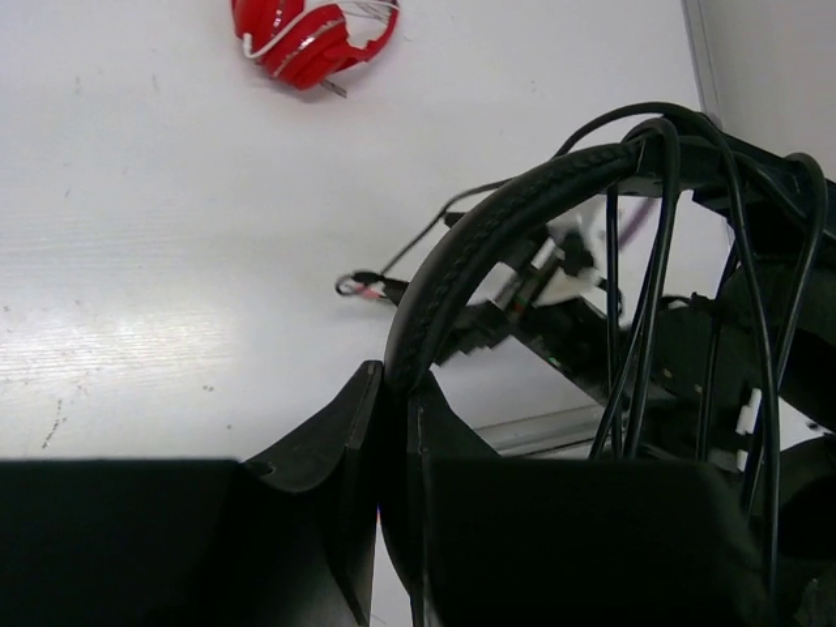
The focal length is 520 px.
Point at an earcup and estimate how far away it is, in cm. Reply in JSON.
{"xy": [315, 48], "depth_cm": 47.5}
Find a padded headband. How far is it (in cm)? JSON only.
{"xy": [544, 192], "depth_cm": 12.4}
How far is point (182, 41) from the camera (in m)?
0.499
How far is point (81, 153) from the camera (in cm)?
45.6
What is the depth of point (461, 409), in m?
0.561
